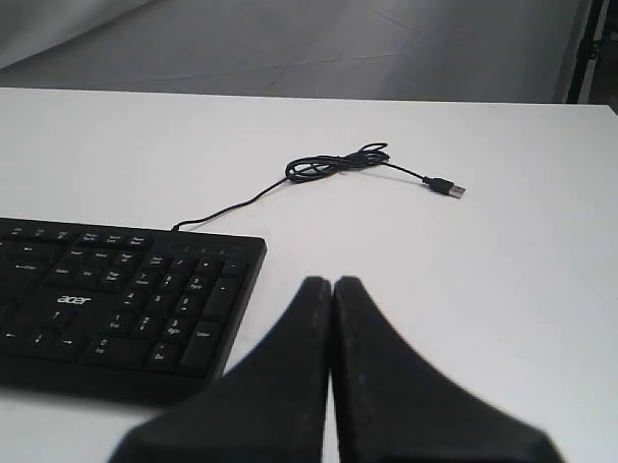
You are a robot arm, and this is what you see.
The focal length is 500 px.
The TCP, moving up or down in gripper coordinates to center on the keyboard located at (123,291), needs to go 11 centimetres down.
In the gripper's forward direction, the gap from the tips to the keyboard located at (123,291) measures 21 centimetres.
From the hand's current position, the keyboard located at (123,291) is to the left.
